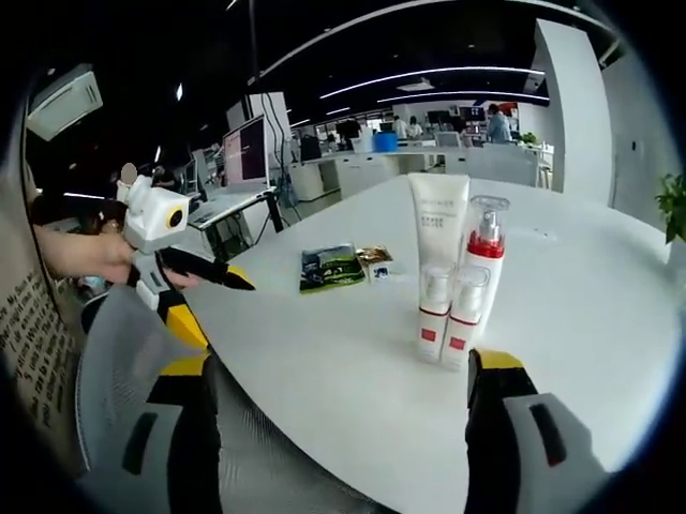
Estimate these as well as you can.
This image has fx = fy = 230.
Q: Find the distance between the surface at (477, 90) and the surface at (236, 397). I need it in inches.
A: 234.7 in.
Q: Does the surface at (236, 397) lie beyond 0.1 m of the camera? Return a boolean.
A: True
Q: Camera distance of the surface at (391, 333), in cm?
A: 27.1 cm.
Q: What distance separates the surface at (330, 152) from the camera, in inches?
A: 145.2 in.
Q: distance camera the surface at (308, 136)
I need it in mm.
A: 3366 mm.
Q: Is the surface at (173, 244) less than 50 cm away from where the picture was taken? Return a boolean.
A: True
